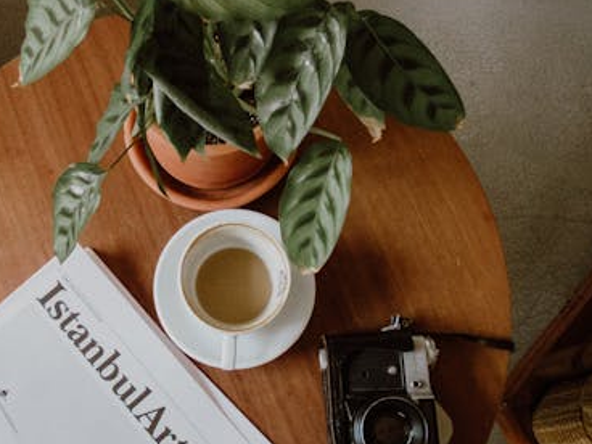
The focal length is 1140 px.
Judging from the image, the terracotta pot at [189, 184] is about 12.2cm long.
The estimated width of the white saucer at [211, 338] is 12.9cm.
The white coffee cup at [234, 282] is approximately 8.9cm in width.
